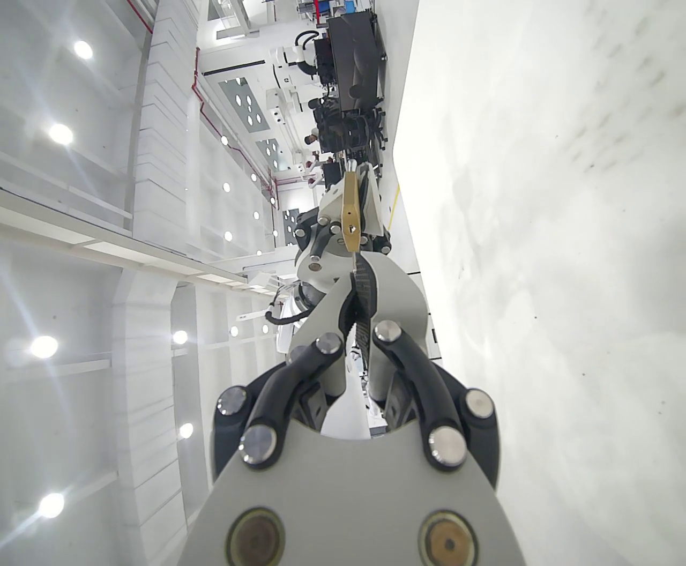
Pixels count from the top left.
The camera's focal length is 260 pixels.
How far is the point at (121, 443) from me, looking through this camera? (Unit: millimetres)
Looks like 2529 millimetres.
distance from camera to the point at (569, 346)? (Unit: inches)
It's 7.3 inches away.
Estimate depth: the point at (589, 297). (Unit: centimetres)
16.0 centimetres, roughly.
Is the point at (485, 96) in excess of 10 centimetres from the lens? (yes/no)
yes
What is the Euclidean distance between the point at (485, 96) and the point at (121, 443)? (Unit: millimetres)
Best guess: 4019 millimetres.
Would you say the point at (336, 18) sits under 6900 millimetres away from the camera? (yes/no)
yes
